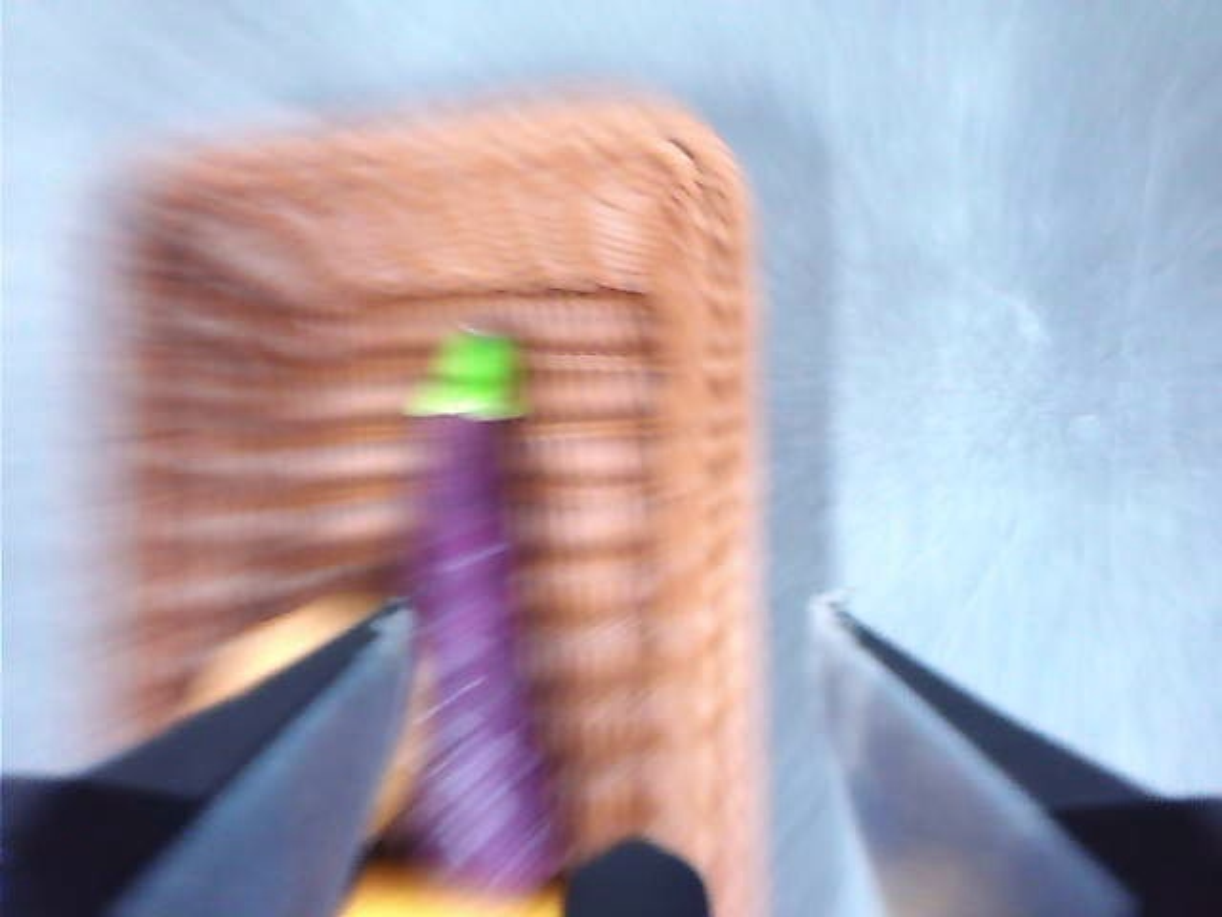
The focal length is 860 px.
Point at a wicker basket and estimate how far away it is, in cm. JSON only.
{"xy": [308, 266], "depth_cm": 28.8}
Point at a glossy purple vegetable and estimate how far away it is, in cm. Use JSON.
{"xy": [482, 822], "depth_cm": 6.1}
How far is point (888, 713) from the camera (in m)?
0.086
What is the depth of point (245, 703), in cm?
7.5
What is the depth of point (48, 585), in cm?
33.1
